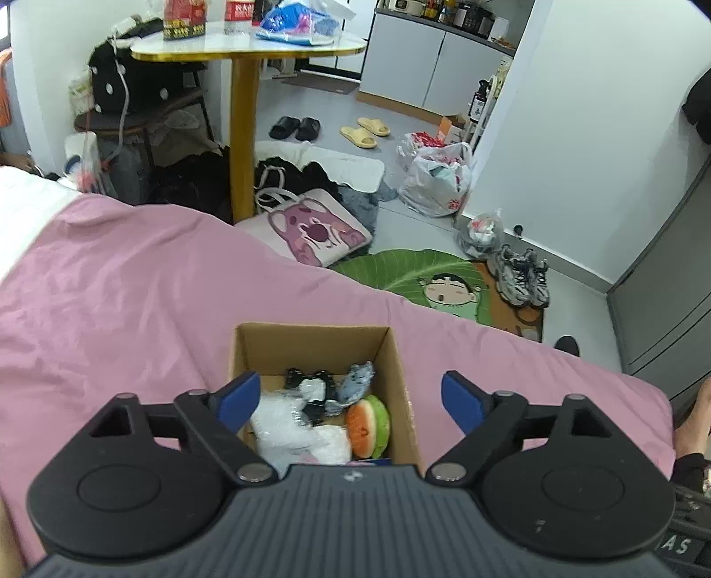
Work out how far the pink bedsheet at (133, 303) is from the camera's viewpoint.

~36.2 centimetres.

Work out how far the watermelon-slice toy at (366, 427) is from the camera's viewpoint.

~28.3 centimetres.

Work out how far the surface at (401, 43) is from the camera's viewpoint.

~169.2 centimetres.

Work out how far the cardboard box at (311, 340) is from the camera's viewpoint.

~31.1 centimetres.

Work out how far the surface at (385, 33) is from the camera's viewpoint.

~165.7 centimetres.

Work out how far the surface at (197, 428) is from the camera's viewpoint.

~7.4 centimetres.

